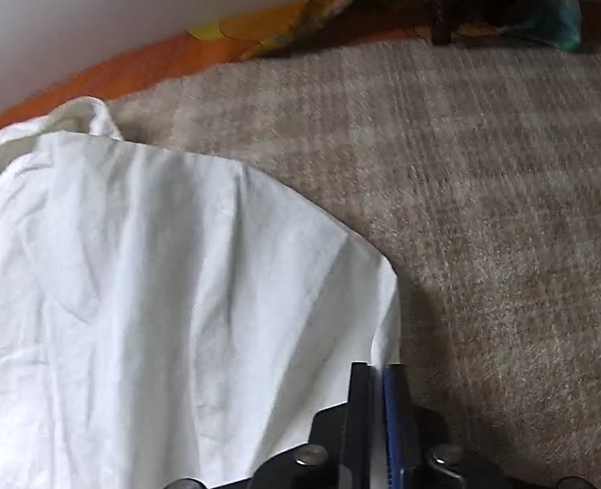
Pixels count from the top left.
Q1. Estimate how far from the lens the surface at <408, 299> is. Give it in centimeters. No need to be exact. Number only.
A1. 14

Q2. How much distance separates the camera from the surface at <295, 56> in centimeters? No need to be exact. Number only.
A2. 22

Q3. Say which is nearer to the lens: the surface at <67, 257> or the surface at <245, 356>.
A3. surface at <245, 356>

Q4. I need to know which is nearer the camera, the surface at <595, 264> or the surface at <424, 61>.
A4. surface at <595, 264>

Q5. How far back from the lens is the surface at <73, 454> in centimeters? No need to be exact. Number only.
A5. 12

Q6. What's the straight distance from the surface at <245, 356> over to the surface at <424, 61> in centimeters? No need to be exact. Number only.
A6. 17

